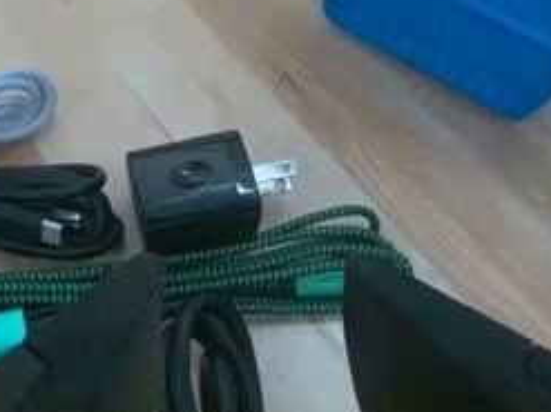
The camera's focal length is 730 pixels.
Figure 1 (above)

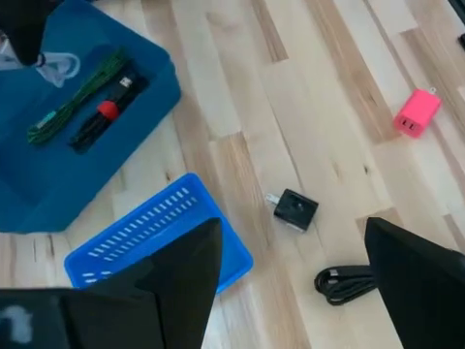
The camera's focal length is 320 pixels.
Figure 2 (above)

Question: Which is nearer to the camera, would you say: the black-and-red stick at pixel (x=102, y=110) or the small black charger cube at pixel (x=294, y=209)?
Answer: small black charger cube

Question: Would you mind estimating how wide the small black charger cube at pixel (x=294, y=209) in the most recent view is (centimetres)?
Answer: 3.1

